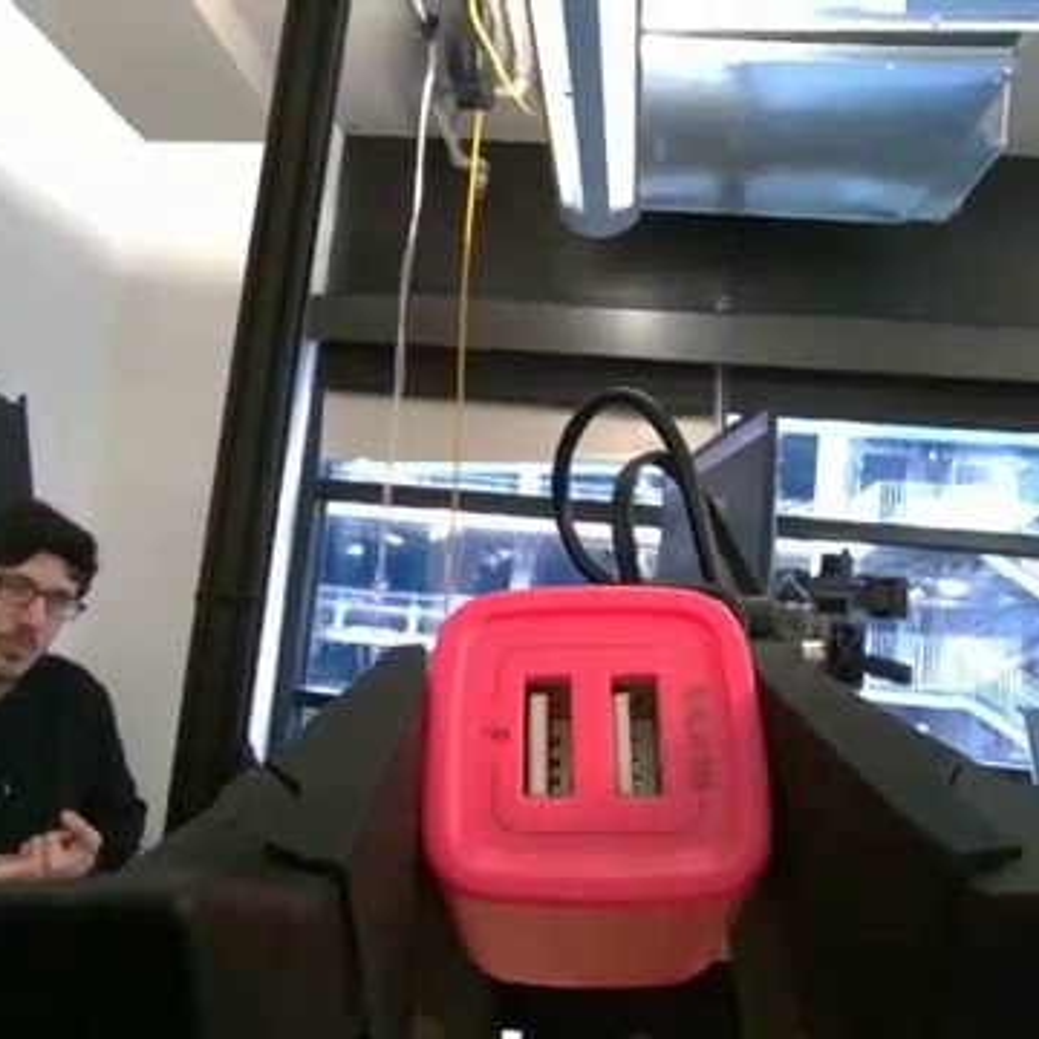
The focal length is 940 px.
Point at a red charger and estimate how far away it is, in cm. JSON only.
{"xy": [595, 832], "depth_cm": 8.7}
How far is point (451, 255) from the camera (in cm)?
317.2
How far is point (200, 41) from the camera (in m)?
2.70
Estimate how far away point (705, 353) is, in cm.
303.4
